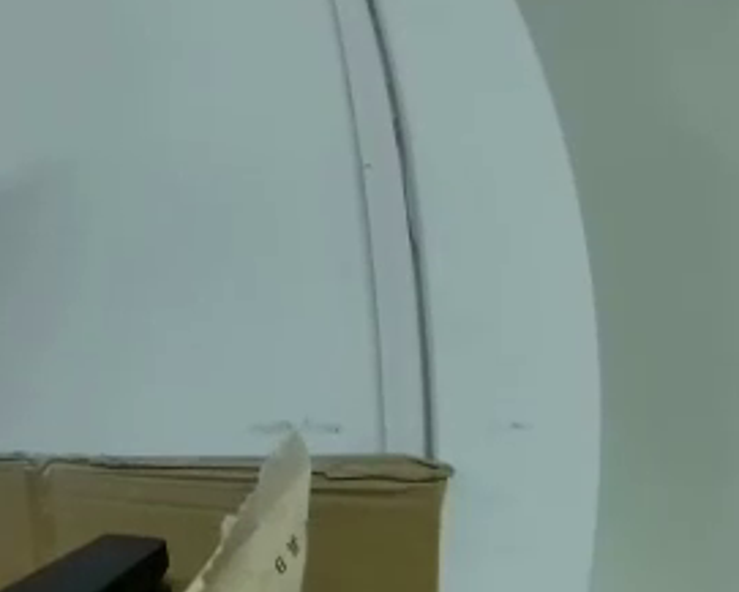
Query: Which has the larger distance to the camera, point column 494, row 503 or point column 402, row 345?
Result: Probably point column 402, row 345.
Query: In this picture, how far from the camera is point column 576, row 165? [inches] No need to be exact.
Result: That's 10in.
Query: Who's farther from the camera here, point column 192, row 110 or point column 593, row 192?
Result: Point column 192, row 110, by depth.
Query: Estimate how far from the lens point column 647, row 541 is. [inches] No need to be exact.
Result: 8in, roughly.
